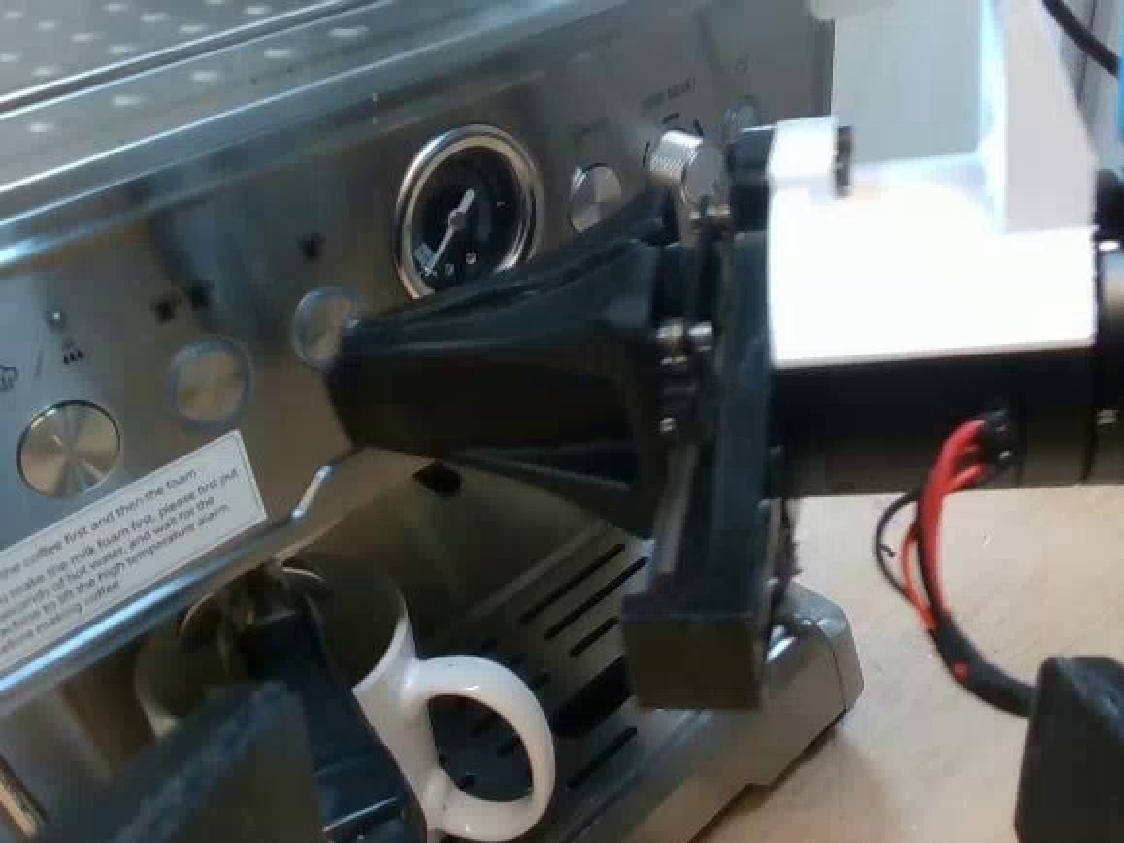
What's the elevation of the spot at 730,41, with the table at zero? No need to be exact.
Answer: 298 millimetres
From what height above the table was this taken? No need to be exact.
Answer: 394 millimetres
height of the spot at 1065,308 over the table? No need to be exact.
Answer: 303 millimetres
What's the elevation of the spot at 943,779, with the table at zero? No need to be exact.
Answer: 0 millimetres
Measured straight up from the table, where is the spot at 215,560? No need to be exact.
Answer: 231 millimetres
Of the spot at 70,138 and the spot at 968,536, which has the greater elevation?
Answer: the spot at 70,138
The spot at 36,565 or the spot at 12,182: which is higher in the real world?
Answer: the spot at 12,182
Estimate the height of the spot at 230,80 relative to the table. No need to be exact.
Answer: 321 millimetres
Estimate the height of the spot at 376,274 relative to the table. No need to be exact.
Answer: 278 millimetres
